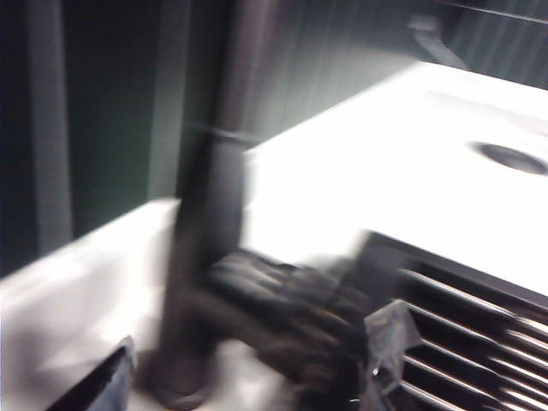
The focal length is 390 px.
how far between the surface at (x=11, y=119) and the lever at (x=283, y=317)
Give it in millimeters. Tell me briefly.
It comes to 131 millimetres.
delta depth the surface at (x=87, y=285) vs the lever at (x=283, y=317)? Give it in millimeters. Tell me briefly.
67 millimetres.
Distance of the surface at (x=119, y=239) from camera < 100 millimetres? Write 1 for yes and 0 for no.
0
The surface at (x=372, y=211) — depth? Give it in millimeters. Tell me briefly.
Approximately 444 millimetres.
Estimate how far from the lens the surface at (x=293, y=360) is. Give it in millimeters. Tell me briefly.
Around 145 millimetres.
The surface at (x=45, y=322) nearer to the lens than the surface at (x=400, y=167)? Write 1 for yes and 0 for no.
1
